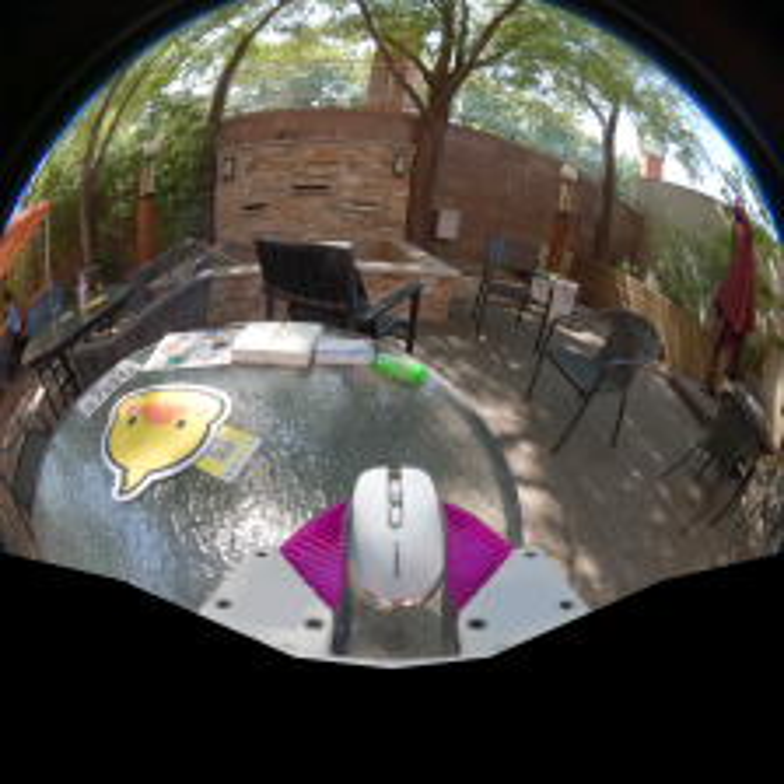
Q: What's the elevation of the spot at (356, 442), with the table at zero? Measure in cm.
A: 0.0 centimeters
